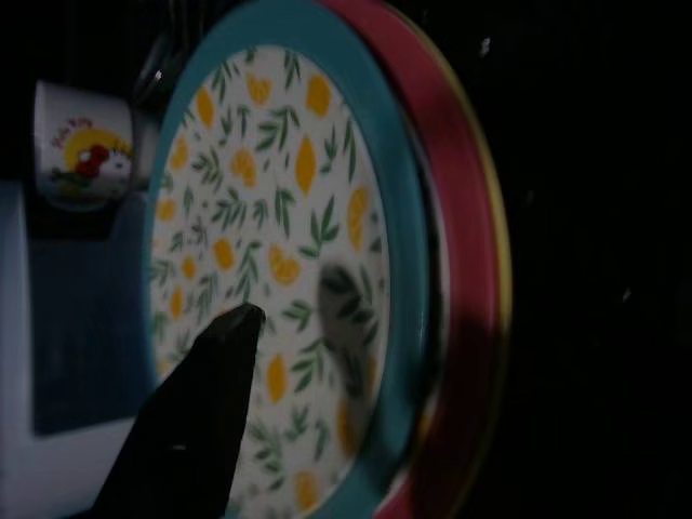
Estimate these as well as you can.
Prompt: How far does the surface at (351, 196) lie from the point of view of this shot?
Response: About 12.3 cm.

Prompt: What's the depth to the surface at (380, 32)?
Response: I'd say 11.2 cm.

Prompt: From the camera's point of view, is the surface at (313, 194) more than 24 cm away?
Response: no

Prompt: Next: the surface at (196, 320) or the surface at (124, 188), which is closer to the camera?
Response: Looks like the surface at (196, 320).

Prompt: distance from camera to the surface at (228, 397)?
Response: About 7.9 cm from the camera.

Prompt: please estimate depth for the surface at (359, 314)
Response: The surface at (359, 314) sits about 13.1 cm away.

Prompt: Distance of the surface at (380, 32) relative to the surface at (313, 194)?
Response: Looks like 5.1 cm.

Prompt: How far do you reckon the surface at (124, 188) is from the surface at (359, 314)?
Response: 27.9 cm

